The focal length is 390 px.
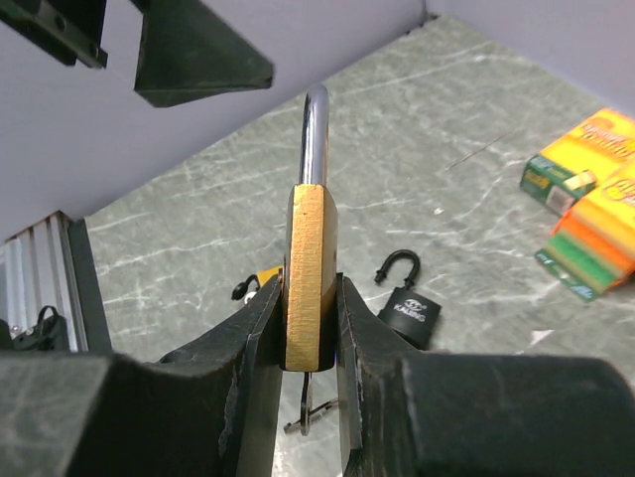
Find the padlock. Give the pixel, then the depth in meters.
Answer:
(310, 282), 0.111 meters

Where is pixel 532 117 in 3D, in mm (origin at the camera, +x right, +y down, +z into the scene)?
(280, -160, 521)

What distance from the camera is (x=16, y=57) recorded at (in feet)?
1.516

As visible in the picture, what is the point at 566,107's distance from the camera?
0.518m

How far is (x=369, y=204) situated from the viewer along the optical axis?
50.8cm

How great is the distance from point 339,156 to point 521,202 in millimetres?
246

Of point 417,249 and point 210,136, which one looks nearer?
point 417,249

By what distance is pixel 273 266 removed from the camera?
49.1cm

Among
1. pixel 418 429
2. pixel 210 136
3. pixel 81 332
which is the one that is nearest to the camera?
pixel 418 429

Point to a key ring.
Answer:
(309, 402)

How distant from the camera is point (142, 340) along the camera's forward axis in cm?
47.9

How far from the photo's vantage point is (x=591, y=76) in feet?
1.680

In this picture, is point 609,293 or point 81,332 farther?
point 81,332

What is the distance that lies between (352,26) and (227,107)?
254 mm

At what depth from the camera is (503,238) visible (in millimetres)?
442

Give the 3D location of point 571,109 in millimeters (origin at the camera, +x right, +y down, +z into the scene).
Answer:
(329, -168, 514)

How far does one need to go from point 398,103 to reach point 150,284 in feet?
1.448

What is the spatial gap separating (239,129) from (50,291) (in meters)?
0.370

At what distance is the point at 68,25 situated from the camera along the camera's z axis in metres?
0.171
